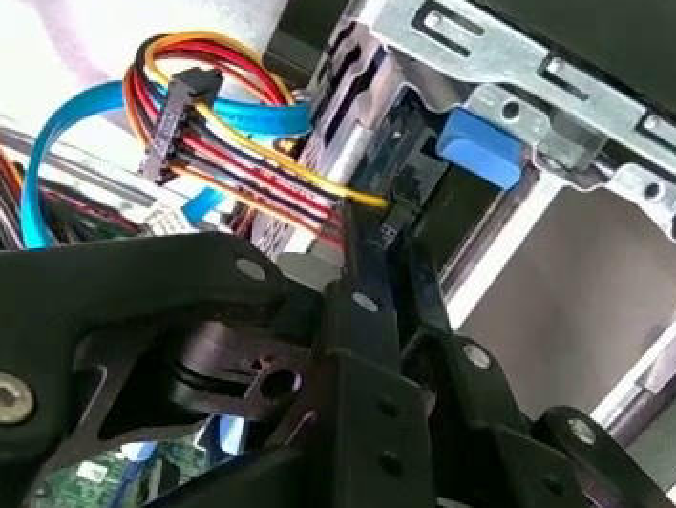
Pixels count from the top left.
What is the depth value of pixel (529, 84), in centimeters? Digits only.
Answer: 13.6
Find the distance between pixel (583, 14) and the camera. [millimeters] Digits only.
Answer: 127
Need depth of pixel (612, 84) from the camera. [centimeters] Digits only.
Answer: 13.6
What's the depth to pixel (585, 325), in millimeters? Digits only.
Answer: 229
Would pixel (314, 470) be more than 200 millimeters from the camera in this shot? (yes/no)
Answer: no
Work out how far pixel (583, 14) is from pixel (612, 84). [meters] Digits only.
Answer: 0.016
